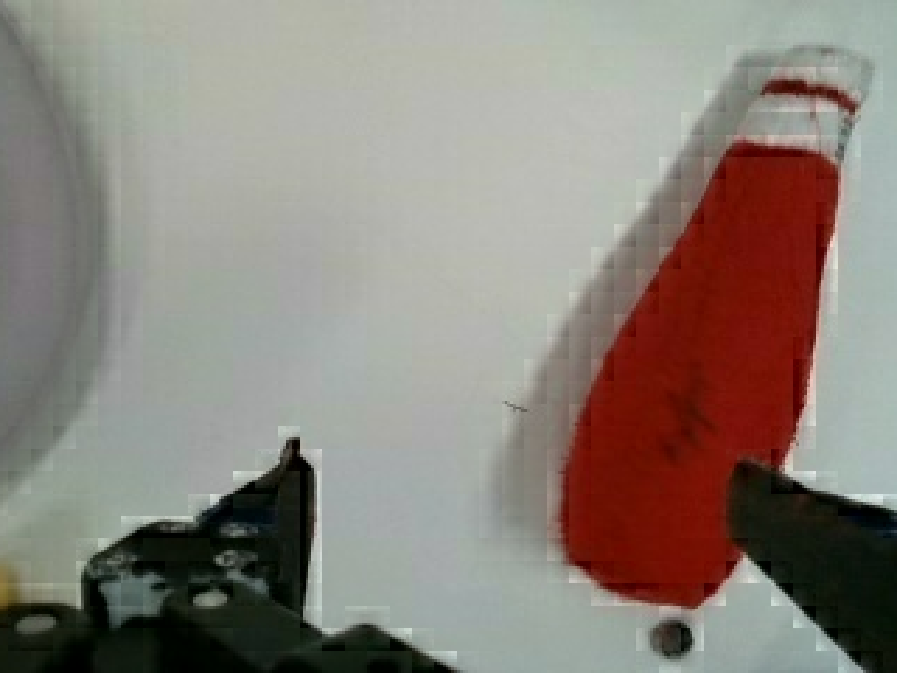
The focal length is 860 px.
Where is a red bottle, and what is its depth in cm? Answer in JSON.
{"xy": [707, 379], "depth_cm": 26.2}
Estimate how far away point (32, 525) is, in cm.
29.0
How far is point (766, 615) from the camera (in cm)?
26.6
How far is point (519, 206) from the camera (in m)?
0.273
